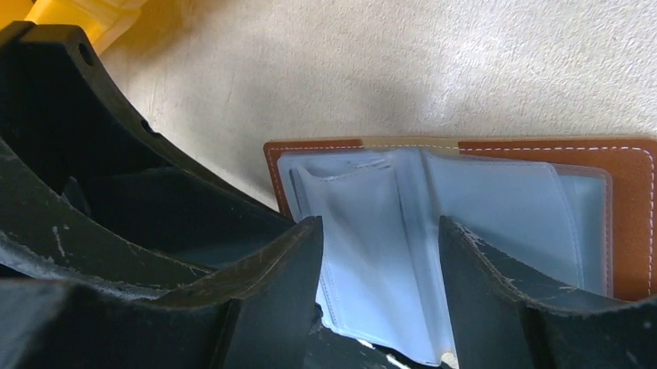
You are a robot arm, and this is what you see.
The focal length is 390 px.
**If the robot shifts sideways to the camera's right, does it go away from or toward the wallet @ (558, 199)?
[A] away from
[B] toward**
[B] toward

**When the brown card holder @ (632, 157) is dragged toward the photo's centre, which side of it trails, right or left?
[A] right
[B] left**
[A] right

